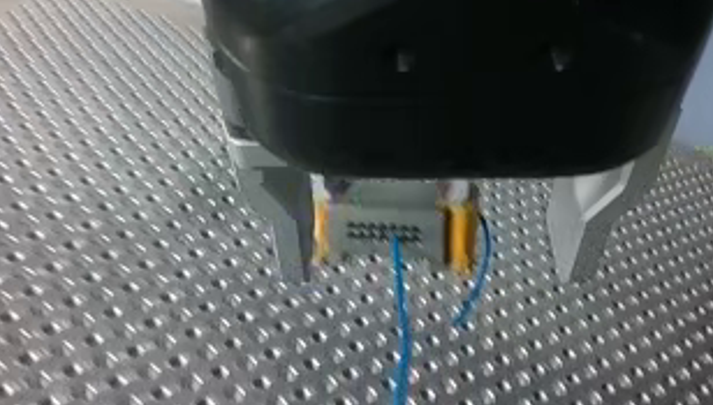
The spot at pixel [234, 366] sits 336 millimetres from the camera.
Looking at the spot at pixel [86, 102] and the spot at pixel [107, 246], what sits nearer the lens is the spot at pixel [107, 246].
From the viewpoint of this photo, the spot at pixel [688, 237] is 554 millimetres away.
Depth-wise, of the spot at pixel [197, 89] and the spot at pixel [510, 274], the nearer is the spot at pixel [510, 274].
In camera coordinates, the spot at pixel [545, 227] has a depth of 514 millimetres.
